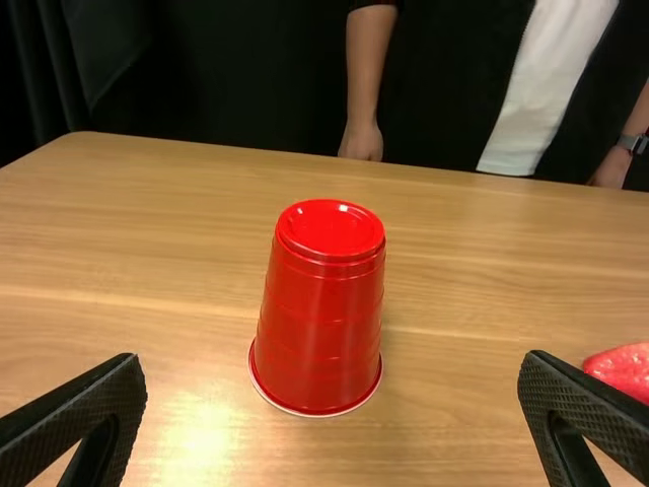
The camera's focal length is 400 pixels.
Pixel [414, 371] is 0.000 m above the tabletop.
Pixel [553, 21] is 0.213 m above the tabletop.
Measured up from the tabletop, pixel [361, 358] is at 0.037 m.
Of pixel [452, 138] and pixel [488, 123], pixel [488, 123] is higher.
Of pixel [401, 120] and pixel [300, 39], pixel [300, 39] is higher.
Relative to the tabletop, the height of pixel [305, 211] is 0.111 m.
